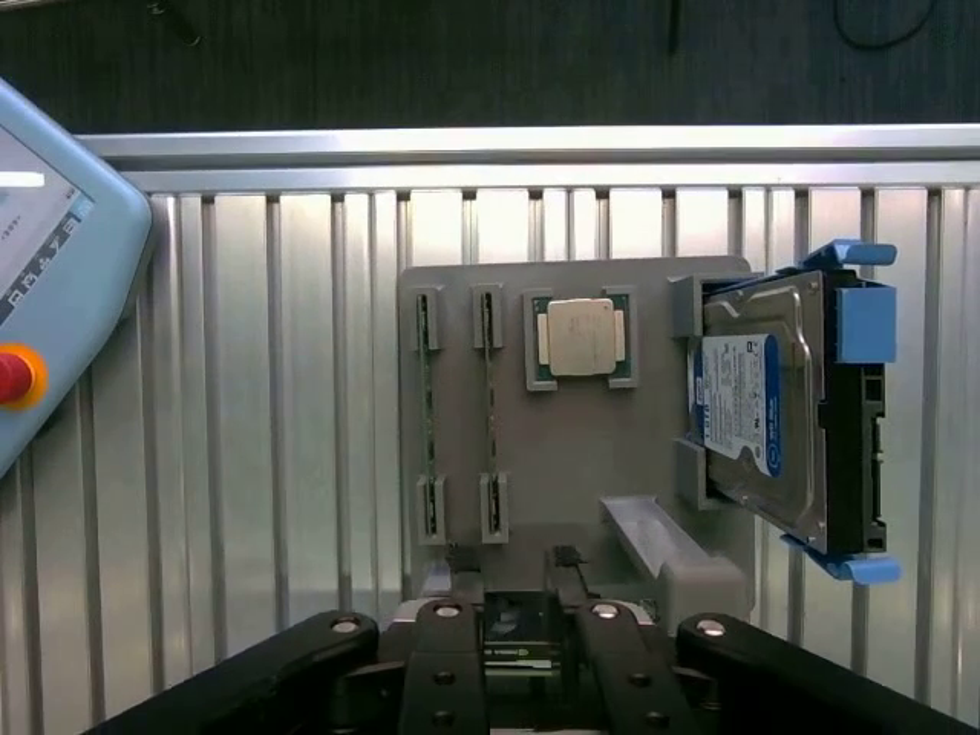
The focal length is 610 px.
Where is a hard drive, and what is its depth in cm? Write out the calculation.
Position in the image: (787, 412)
Edge pixels: (784, 530), (793, 272)
Span in pixels = √((793 - 784)² + (530 - 272)²) = 258 px
Physical span ≈ 10.3 cm
Distance = focal length × physical span / span in pixels = 610 × 10.3 / 258 = 24.4 cm
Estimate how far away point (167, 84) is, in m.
1.220
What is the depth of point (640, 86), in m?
1.213
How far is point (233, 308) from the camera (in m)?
0.367
